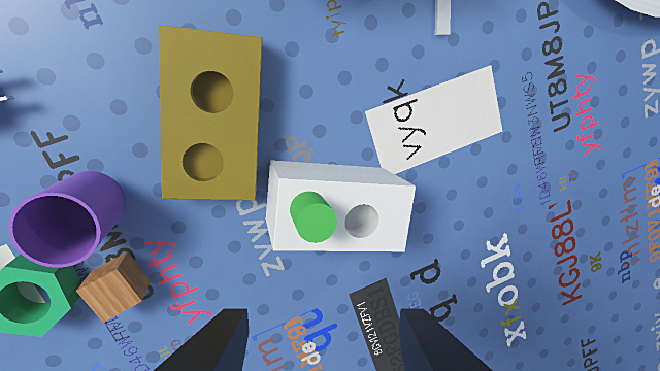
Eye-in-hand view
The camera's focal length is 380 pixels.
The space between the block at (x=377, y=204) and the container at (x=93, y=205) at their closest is 0.080 m.
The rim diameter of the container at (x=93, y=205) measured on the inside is 0.033 m.
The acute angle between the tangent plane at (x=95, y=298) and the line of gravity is 90°.
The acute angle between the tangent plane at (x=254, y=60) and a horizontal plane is 0°.
